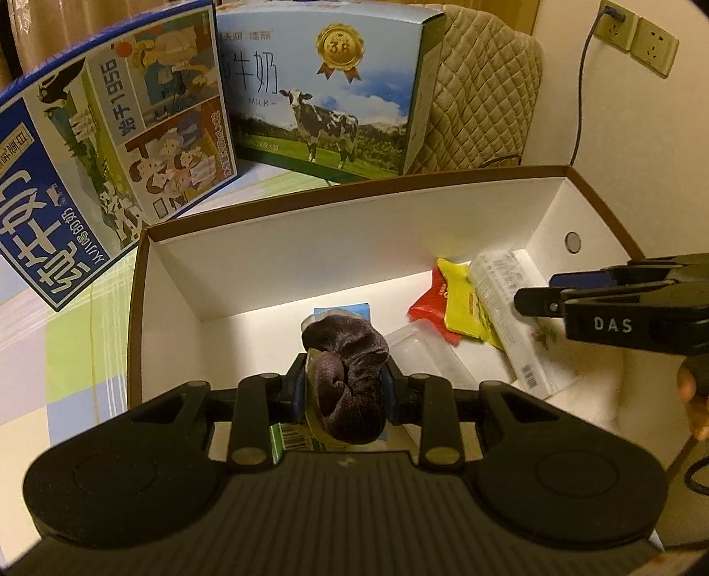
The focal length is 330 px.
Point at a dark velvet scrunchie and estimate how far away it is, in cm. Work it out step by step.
Position in the image: (345, 375)
Edges: (315, 387), (380, 371)
Apparent span = √((380 - 315)² + (387 - 371)²) = 67 px
True span ≈ 2.8 cm
Depth = focal length · true span / apparent span = 330 · 2.8 / 67 = 13.8 cm
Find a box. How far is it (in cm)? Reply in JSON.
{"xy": [328, 87], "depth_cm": 28.3}
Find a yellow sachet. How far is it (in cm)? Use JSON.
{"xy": [466, 317], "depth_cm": 24.6}
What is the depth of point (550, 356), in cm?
21.1
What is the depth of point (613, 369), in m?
0.203
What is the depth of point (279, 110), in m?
0.325
